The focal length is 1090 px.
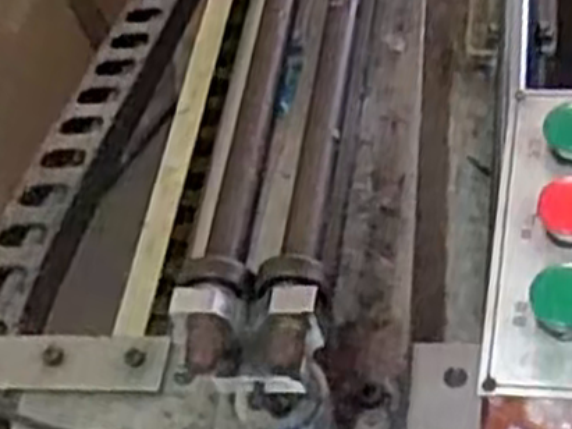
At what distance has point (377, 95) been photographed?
2.767 feet

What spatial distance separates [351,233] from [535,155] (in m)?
0.153

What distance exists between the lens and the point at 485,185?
914mm

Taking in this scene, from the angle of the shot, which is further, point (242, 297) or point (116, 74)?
point (116, 74)

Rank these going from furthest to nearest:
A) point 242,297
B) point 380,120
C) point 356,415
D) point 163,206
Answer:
point 163,206 > point 380,120 > point 356,415 > point 242,297

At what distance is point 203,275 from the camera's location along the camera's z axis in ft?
1.884

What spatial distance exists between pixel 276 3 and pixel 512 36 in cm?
22.6

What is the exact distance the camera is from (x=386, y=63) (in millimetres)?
862

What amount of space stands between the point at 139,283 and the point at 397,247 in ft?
0.830

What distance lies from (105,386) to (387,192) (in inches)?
9.26

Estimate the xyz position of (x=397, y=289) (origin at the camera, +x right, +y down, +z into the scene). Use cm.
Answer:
(7.4, 5.0, 72.9)

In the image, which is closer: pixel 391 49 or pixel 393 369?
pixel 393 369

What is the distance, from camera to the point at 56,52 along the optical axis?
1.778m

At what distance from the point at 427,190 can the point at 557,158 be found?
25.0 cm

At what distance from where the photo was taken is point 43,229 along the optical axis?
34.87 inches

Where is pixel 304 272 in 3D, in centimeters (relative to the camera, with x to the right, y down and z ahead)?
(1.0, 3.0, 56.7)

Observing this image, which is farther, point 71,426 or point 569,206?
point 71,426

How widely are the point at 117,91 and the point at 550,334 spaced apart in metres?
0.538

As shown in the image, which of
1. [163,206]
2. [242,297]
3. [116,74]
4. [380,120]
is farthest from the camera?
[116,74]

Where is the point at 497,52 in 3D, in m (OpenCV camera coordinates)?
(0.194, -0.150, 0.995)

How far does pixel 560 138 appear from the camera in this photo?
66.7 centimetres

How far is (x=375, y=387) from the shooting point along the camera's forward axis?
68.2 cm

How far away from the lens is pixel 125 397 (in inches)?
28.89
